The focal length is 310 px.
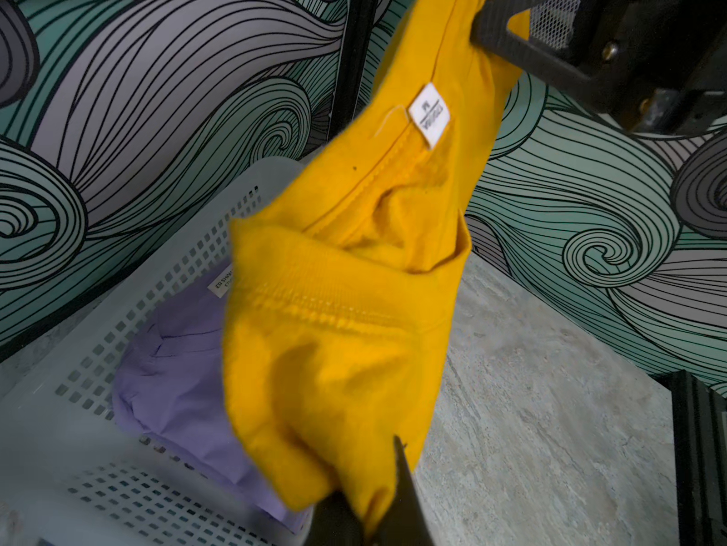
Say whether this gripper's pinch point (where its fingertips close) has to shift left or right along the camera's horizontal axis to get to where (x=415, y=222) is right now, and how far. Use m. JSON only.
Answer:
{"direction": "right", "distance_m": 0.020}

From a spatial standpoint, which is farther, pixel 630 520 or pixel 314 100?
pixel 314 100

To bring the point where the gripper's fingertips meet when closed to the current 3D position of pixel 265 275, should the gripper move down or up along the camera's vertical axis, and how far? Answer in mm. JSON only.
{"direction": "up", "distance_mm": 50}

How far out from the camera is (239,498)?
0.276 m

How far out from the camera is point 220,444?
0.918 ft

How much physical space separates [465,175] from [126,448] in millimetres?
346

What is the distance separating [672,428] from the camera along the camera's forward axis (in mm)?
437

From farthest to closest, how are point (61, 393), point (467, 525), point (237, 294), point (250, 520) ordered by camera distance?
point (467, 525) → point (250, 520) → point (61, 393) → point (237, 294)

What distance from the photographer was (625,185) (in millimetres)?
411

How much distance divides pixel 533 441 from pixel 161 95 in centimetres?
55.2

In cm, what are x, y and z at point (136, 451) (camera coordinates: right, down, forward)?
(-20.4, 15.0, 27.6)

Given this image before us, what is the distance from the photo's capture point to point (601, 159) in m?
0.410

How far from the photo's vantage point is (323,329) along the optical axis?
86 mm

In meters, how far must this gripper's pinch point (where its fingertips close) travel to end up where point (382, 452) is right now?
0.026

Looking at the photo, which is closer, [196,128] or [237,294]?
[237,294]

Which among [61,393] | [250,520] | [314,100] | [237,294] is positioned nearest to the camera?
[237,294]

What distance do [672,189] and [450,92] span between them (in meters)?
0.433

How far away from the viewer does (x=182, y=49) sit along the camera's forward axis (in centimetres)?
30.2

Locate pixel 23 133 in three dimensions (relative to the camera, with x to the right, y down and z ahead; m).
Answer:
(-0.263, -0.102, 0.241)

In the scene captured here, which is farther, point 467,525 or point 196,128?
point 196,128

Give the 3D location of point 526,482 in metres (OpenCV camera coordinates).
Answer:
(0.187, 0.226, 0.346)

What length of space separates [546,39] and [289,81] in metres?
0.377

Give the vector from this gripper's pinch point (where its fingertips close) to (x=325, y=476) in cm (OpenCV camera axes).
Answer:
(-1.1, -0.4, -2.0)

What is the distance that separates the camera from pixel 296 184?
104 mm

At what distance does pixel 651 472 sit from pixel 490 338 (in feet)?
0.831

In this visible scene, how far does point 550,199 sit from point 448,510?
0.423m

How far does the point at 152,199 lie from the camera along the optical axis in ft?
1.201
